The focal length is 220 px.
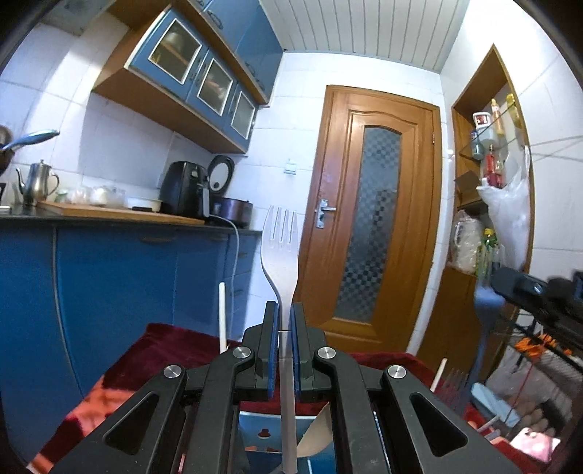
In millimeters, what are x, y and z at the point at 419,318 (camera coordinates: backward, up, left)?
(-1246, -455, -875)

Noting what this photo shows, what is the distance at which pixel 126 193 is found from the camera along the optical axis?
3.006ft

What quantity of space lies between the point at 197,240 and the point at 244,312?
0.810m

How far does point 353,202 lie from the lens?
132.7 cm

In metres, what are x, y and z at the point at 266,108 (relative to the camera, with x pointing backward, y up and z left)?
(-1.450, 1.058, 0.149)

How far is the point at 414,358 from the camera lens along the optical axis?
41.1cm

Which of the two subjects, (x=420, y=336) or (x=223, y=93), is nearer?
(x=223, y=93)

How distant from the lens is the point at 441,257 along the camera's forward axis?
1.174 metres

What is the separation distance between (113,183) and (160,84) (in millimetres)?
522

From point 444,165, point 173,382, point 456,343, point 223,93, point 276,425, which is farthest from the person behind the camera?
point 444,165

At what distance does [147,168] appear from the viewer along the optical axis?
1012 mm

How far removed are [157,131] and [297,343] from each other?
136.2cm

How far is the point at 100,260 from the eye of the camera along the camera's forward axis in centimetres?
43.2

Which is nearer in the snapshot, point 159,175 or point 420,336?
point 159,175

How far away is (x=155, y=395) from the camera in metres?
0.053

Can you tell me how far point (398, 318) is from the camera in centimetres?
128.8

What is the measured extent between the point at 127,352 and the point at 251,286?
4.101 ft

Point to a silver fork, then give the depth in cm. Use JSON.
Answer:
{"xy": [280, 252], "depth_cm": 13.8}

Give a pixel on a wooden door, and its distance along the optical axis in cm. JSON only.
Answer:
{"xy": [372, 226], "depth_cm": 131.6}
